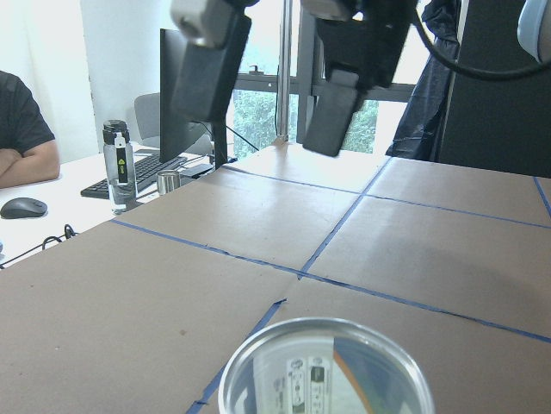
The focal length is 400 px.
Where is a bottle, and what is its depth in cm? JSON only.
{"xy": [117, 148], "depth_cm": 96.9}
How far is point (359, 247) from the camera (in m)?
0.706
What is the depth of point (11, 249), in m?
0.846
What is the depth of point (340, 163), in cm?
121.4
